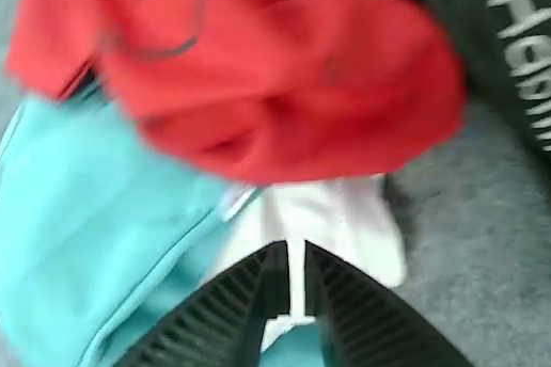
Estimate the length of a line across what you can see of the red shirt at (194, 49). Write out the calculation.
Physical size ≈ 19.8 cm
Opposite edges: (11, 49), (451, 49)
Size in the image = 451 − 11 = 440 px
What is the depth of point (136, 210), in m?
0.189
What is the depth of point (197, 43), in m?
0.154
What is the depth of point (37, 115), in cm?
22.2
